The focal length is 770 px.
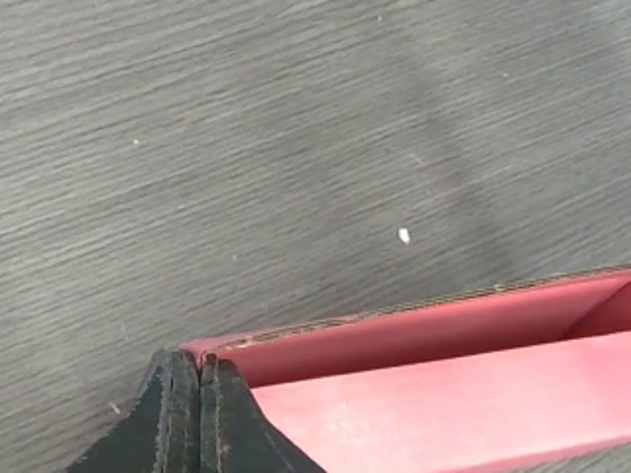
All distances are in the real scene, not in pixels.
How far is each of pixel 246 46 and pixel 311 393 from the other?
15.4 cm

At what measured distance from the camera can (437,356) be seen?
18.8 centimetres

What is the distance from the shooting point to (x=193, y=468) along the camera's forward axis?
0.294 ft

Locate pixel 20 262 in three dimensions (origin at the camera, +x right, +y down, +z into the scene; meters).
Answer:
(-0.088, 0.007, 0.222)

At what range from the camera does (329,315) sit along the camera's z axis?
25.2cm

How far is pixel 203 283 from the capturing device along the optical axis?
0.240 meters

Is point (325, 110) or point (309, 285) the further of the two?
point (325, 110)

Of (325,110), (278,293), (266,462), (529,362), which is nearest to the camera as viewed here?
(266,462)

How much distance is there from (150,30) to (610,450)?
0.697ft

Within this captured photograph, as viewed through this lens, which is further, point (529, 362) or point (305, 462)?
point (529, 362)

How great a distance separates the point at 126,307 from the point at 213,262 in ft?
0.103

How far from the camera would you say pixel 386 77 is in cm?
28.8

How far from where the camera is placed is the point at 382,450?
6.19 inches

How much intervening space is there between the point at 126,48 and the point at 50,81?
2.9 cm

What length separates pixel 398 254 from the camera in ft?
0.878

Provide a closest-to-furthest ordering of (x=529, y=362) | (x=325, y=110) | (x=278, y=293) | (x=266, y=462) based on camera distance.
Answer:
1. (x=266, y=462)
2. (x=529, y=362)
3. (x=278, y=293)
4. (x=325, y=110)

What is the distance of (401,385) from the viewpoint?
0.162 m

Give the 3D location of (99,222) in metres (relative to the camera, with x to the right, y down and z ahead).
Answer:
(-0.067, -0.004, 0.234)

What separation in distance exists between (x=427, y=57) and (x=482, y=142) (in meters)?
0.037

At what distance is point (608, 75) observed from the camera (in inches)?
12.82

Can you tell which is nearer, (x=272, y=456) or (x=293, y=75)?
(x=272, y=456)

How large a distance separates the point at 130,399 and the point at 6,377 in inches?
1.43

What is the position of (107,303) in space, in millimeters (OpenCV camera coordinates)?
(-63, 20, 227)
